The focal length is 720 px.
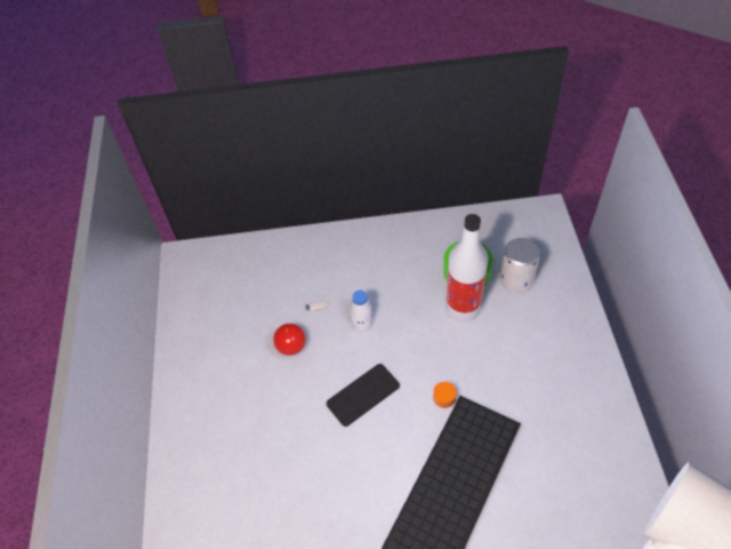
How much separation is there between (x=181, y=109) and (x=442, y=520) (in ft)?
3.365

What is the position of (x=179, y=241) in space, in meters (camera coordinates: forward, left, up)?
(1.708, 0.443, 0.078)

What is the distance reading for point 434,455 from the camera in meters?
1.354

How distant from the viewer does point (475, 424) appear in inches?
54.67

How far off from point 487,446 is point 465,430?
0.051 m

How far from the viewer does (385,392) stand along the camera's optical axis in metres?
1.444

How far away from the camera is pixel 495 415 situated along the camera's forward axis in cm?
139.4

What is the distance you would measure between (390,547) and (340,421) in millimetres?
260

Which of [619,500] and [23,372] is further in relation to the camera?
[23,372]

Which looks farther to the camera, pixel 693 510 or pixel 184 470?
pixel 184 470

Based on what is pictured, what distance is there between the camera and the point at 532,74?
64.16 inches

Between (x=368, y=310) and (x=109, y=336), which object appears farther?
(x=368, y=310)

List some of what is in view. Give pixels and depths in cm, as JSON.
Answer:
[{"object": "can", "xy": [520, 264], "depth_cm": 148.8}, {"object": "keyboard", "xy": [455, 479], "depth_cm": 132.9}, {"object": "cylinder", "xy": [444, 395], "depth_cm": 141.2}, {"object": "phone", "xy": [362, 395], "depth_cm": 144.4}]

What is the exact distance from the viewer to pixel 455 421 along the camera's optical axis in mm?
1392

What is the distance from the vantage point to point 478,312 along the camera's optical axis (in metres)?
1.530

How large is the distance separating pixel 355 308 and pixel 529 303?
1.270 ft

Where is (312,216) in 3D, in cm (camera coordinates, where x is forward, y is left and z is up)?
(194.1, 14.4, 15.7)

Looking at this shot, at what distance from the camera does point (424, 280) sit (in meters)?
1.607
